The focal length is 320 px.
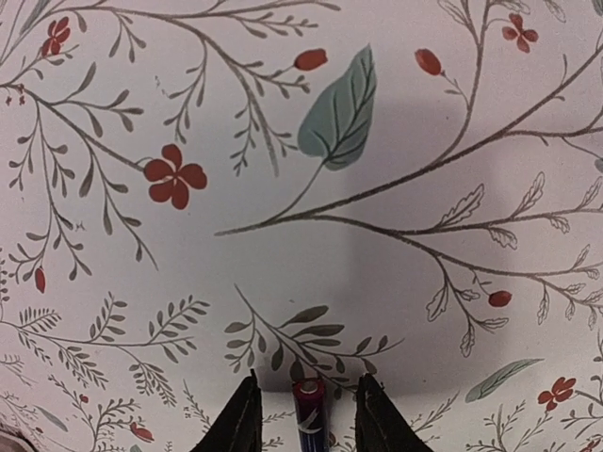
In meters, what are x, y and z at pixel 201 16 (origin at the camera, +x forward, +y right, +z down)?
(0.075, -0.029, -0.058)

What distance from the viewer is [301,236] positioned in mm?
85

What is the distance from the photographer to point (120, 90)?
81 mm

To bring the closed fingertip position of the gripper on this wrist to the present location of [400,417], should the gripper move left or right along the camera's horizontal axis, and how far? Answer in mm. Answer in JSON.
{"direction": "right", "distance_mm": 23}

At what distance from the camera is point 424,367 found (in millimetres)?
90

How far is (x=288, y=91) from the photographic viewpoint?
3.05 inches

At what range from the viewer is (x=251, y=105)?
0.079m

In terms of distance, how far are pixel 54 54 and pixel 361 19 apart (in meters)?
0.105

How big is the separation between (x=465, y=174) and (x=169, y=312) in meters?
0.097

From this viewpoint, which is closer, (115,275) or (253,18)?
(253,18)

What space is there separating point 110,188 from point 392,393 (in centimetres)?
11.2

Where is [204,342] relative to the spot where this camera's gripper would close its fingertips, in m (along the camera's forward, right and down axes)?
(0.002, -0.033, -0.014)

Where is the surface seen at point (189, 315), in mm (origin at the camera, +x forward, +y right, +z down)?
(94, -35, 29)

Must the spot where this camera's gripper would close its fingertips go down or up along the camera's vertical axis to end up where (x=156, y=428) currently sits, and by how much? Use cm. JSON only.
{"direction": "down", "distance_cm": 3.6}

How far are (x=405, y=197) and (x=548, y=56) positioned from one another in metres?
0.064

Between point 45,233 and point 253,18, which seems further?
point 45,233

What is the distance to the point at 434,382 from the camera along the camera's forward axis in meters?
0.091

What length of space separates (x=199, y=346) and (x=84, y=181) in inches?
2.60

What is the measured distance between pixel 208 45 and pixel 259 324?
8.1cm

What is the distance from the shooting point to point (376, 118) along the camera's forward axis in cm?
7.7

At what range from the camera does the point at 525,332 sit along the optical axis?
85 millimetres

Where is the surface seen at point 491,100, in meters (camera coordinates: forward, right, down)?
(0.072, 0.051, -0.033)

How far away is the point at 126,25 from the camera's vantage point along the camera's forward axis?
76 millimetres

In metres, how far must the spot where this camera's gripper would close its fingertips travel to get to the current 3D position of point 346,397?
0.014
